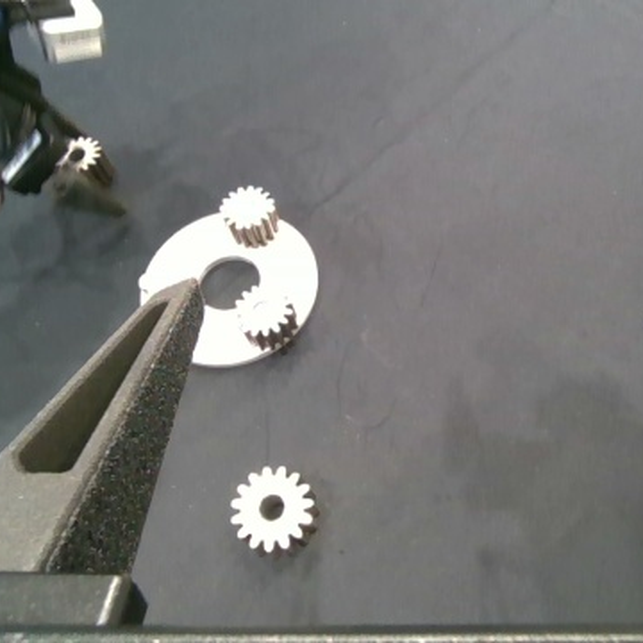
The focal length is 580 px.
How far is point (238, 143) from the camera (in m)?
0.53
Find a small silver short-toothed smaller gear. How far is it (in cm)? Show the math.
Location: (249, 211)
Endpoints: (237, 189), (267, 242)
Apparent size = sqrt((267 - 237)^2 + (242 - 189)^2) = 61 px
Physical size ≈ 4.8 cm
Depth = focal length * physical size / apparent size = 580 * 4.8 / 61 = 45.6 cm
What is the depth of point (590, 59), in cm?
55.9
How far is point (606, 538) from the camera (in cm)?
36.1
